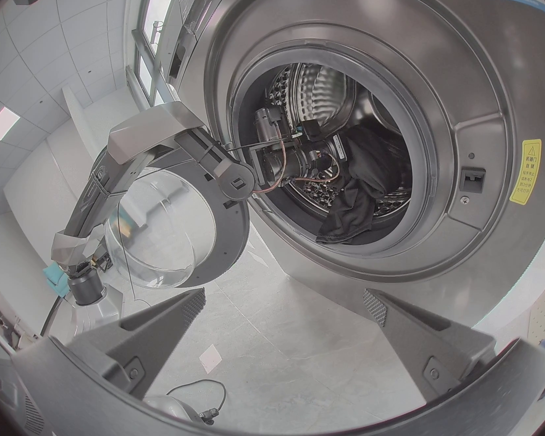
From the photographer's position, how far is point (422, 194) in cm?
12.8

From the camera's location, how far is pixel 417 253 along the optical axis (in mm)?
175

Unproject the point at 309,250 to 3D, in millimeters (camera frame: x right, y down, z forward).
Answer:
(85, 77, 390)

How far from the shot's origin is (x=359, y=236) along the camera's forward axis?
27.6 cm

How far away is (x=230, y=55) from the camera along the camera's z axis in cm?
16.7

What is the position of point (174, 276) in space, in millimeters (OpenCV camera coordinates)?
(-264, 160, 415)

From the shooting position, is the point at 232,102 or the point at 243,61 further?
the point at 232,102

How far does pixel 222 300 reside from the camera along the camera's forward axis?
28.54 inches

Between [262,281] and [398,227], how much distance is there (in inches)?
25.15

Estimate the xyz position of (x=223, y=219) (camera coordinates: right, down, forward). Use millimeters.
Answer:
(-116, 4, 401)

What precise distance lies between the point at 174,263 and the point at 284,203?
34.3 cm

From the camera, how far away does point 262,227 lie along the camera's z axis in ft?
1.639

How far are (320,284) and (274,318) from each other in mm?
223

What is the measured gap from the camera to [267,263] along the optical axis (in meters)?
0.796

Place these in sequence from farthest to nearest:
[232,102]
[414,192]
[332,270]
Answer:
1. [332,270]
2. [232,102]
3. [414,192]

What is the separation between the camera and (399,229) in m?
0.173

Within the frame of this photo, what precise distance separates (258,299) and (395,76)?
736 mm

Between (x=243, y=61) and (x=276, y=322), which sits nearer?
(x=243, y=61)

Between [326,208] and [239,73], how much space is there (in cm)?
31.8

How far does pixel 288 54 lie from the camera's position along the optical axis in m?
0.122

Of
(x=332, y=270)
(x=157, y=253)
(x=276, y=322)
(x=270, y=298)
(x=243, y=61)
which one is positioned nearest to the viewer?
(x=243, y=61)

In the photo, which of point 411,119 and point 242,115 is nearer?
point 411,119

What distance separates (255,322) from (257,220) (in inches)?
15.40
